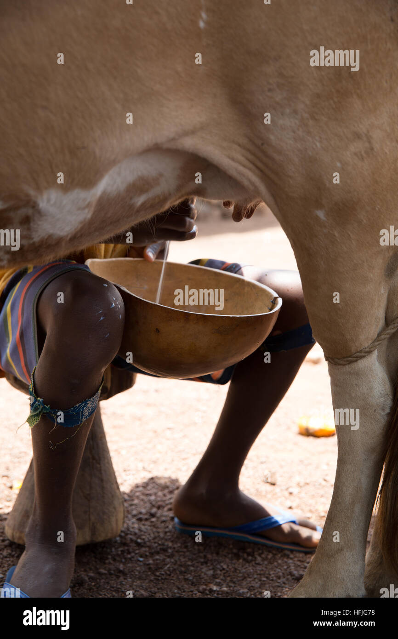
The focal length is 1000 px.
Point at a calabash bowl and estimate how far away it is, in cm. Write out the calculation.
Location: (187, 322)
Edge pixels: (88, 265), (270, 332)
Span in the image = √((270 - 88)² + (332 - 265)²) = 194 px
True span ≈ 27.0 cm
Distance = focal length × true span / span in the image = 1000 × 27.0 / 194 = 139.2 cm
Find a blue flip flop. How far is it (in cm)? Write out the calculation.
Location: (248, 532)
Edge pixels: (175, 527), (321, 532)
Span in the image = √((321 - 175)² + (532 - 527)²) = 146 px
True span ≈ 23.4 cm
Distance = focal length × true span / span in the image = 1000 × 23.4 / 146 = 160.3 cm
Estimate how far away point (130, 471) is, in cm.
187.3
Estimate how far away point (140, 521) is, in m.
1.699
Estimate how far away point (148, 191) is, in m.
1.230
